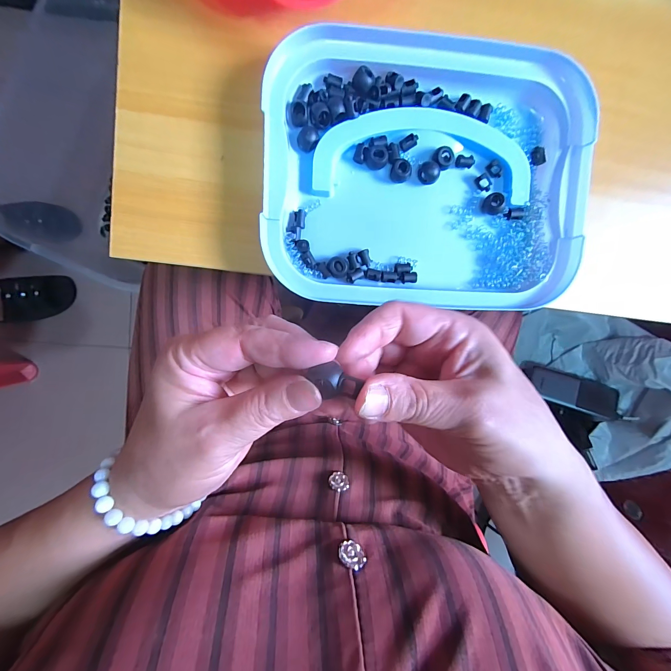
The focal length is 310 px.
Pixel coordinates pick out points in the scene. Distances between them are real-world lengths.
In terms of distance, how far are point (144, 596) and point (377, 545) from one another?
11.8 centimetres

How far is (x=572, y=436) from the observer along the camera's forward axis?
1.765 feet

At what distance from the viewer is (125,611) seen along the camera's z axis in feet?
0.457

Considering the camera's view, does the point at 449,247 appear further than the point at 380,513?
Yes

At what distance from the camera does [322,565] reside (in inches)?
6.69

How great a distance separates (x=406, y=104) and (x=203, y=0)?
18.8 cm

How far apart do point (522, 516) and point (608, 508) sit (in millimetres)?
57

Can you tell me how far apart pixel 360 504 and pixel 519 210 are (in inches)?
10.89

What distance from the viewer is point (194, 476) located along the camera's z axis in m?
0.143

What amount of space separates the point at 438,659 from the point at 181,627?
0.114 m

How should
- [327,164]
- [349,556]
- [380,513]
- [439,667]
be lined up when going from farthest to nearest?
[327,164]
[380,513]
[349,556]
[439,667]

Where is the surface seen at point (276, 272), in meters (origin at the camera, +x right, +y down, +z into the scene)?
(-0.046, -0.049, 0.244)

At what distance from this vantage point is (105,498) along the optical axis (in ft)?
0.516

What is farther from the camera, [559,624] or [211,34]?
[211,34]

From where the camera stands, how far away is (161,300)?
34.9 cm

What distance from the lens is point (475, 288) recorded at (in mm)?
282

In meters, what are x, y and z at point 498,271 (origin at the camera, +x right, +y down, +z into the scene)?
(0.145, -0.057, 0.280)

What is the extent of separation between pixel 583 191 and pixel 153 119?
0.362 meters

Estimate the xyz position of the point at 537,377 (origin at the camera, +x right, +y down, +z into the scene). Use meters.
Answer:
(0.344, 0.071, 0.536)

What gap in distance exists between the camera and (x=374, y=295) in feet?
0.874

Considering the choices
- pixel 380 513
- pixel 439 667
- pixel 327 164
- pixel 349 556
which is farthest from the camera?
pixel 327 164

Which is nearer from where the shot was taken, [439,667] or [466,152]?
[439,667]

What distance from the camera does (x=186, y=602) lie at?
14.3 centimetres
